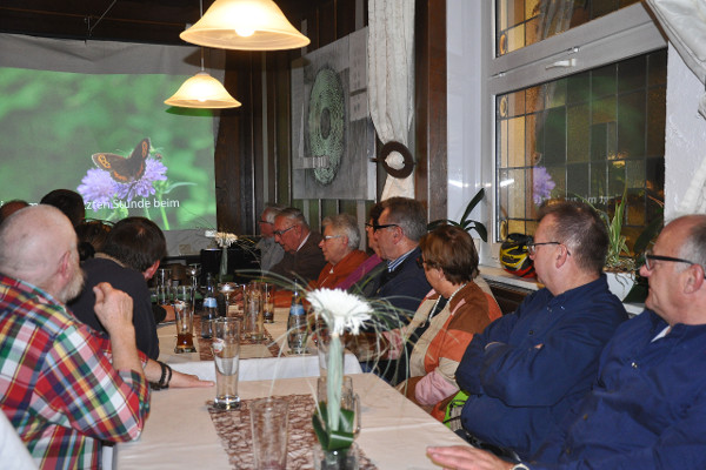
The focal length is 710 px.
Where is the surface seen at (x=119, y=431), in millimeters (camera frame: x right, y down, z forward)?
(-545, 460, 1664)

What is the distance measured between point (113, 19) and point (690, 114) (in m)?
5.89

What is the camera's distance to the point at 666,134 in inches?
102

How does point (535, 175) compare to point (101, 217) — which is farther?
point (101, 217)

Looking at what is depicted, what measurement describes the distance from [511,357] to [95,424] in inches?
45.9

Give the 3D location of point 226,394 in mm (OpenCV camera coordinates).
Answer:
(-361, 455, 2037)

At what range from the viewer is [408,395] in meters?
2.85

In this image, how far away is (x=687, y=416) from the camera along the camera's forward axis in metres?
1.59

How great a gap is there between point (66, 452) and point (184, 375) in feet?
1.89

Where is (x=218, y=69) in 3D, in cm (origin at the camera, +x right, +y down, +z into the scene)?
(-141, -173, 746)

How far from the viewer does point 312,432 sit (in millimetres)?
1787

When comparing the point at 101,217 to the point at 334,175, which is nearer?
the point at 334,175

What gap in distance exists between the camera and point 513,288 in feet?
12.0

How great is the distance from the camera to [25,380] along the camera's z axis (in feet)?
5.16

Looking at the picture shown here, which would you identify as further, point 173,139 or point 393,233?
point 173,139

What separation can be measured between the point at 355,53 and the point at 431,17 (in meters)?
1.12

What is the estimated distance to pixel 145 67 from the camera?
727cm

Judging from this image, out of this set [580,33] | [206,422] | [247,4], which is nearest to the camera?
[206,422]

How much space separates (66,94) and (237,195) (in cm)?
199

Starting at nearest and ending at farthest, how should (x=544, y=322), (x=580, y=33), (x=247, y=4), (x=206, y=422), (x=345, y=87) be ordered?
(x=206, y=422) → (x=544, y=322) → (x=247, y=4) → (x=580, y=33) → (x=345, y=87)

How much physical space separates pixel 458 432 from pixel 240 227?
5612mm

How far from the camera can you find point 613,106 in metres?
3.30

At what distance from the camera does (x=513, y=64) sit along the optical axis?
4000mm
